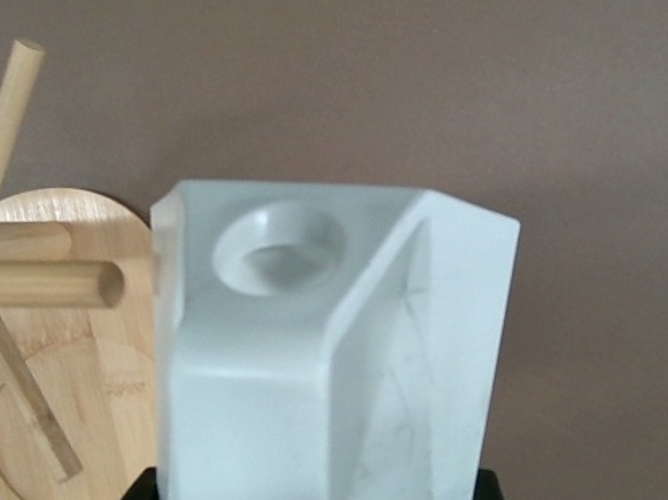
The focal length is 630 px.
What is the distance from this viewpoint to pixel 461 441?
0.420 ft

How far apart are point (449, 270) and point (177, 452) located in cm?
5.9

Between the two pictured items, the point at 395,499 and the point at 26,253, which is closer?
the point at 395,499

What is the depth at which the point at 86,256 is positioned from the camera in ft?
1.26

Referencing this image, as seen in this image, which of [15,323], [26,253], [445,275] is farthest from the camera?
[15,323]

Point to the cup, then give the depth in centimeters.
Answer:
(317,420), 9.0 centimeters

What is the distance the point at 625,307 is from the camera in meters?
0.45

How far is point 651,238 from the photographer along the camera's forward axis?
45.5cm

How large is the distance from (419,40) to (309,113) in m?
0.09

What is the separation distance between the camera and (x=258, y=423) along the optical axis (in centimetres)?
9.0

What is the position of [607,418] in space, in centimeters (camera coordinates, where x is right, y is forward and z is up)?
(20.6, 45.6, -12.8)

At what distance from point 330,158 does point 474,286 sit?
0.30m

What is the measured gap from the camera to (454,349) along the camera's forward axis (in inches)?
4.84

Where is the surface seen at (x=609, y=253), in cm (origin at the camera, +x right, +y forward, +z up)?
(20.2, 45.0, -0.2)

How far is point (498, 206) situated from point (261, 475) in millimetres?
370

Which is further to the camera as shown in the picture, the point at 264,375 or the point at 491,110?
the point at 491,110

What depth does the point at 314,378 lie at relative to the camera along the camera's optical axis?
88mm

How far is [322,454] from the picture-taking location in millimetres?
92
